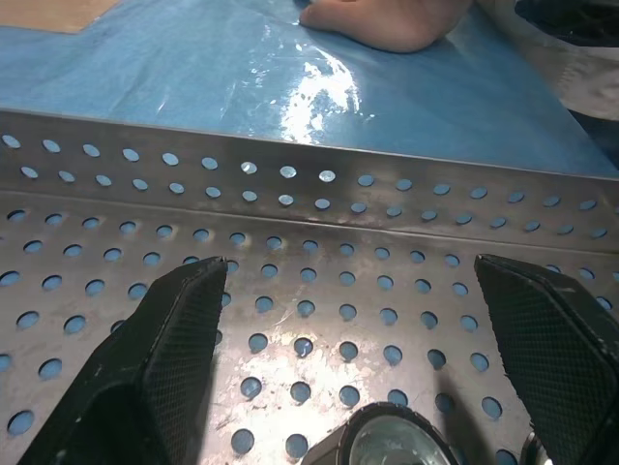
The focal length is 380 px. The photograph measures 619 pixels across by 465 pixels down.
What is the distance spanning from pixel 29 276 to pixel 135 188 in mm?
50

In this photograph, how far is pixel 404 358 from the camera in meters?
0.128

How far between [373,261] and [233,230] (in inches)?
2.32

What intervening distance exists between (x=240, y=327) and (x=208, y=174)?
0.063 m

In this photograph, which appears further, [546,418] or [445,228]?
[445,228]

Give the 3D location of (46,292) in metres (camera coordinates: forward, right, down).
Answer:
(0.128, -0.090, 0.019)

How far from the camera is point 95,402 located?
0.183ft

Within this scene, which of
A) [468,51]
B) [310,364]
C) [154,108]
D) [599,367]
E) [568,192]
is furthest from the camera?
[468,51]

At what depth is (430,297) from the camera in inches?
5.70

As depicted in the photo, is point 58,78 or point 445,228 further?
point 58,78

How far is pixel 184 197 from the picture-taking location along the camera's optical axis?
0.520ft

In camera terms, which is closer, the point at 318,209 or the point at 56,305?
the point at 56,305

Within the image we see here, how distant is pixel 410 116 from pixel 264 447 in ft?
0.643

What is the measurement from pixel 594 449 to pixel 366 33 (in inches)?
12.22

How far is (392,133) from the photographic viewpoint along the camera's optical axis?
0.698 ft

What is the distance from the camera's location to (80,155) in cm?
15.0

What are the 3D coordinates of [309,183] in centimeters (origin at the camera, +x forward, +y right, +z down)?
(15.3, 0.0, -2.1)

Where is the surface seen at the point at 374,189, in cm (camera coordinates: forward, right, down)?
(15.4, 2.7, -1.9)

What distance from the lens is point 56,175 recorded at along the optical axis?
0.155 metres

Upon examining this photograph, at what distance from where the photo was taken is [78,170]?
0.504 feet

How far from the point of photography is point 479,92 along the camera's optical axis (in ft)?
0.869

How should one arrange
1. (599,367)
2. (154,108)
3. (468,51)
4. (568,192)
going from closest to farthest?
1. (599,367)
2. (568,192)
3. (154,108)
4. (468,51)

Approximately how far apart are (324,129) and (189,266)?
0.140m
